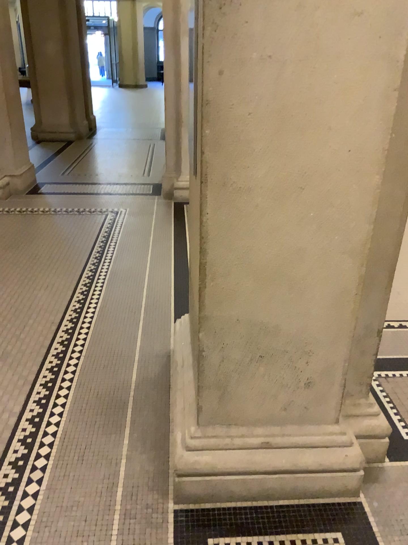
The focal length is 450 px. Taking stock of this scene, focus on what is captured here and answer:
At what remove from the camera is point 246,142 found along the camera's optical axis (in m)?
1.27

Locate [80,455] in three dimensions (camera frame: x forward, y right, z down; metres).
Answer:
(1.92, -0.52, 0.80)

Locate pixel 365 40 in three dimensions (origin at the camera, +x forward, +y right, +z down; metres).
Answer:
(1.18, 0.42, -0.59)

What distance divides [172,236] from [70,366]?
6.42ft

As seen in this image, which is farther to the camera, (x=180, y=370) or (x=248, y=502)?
(x=180, y=370)

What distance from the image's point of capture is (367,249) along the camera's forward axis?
1.56 meters

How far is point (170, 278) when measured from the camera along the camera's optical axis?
3416 millimetres

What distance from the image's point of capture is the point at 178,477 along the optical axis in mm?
1697

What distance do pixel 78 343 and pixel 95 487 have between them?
103 cm

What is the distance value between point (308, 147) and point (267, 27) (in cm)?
33

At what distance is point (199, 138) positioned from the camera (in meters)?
1.27

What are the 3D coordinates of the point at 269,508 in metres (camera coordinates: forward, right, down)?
(1.70, 0.25, 0.91)

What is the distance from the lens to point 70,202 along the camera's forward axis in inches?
193

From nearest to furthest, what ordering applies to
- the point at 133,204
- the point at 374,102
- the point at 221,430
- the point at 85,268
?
1. the point at 374,102
2. the point at 221,430
3. the point at 85,268
4. the point at 133,204

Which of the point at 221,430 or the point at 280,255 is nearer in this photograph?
the point at 280,255

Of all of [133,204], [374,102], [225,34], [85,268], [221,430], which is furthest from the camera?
[133,204]

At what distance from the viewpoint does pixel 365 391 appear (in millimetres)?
1867

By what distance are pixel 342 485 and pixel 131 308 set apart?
1729mm

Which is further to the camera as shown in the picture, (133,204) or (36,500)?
(133,204)

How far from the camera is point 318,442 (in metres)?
1.71

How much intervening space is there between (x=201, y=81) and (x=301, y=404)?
1177 mm

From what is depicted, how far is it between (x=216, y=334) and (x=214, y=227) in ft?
1.25

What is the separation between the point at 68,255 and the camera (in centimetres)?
380
